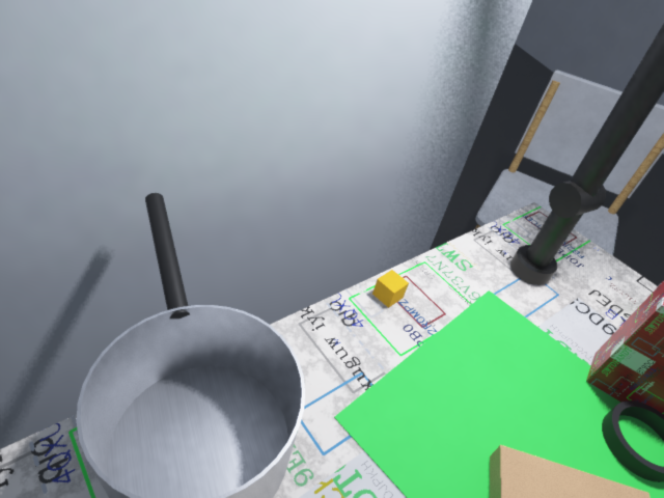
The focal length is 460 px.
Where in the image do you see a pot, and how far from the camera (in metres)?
(191, 397), 0.535 metres

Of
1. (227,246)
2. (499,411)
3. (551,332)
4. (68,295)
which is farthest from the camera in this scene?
(227,246)

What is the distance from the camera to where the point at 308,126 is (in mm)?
714

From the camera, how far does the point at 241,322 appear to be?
507 millimetres

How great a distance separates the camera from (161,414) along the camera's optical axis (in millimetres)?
516

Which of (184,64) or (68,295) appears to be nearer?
(184,64)

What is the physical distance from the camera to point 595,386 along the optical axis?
63.9 cm

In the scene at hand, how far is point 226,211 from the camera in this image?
28.48 inches

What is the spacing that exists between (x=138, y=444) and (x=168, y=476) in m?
0.049

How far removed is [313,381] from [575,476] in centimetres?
31.1

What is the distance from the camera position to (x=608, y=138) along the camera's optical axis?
611 mm

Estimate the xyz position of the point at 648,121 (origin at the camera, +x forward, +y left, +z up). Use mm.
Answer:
(1480, -1018, 408)

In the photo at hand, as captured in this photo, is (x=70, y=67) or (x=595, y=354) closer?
(x=70, y=67)

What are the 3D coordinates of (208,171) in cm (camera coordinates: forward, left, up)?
(65.3, 17.6, 10.9)

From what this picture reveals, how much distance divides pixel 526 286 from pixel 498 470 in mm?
351

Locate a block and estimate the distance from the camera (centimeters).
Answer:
[390, 288], 67.0 centimeters

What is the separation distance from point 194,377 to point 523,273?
542 mm

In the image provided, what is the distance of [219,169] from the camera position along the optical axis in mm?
663

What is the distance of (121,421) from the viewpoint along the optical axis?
503mm
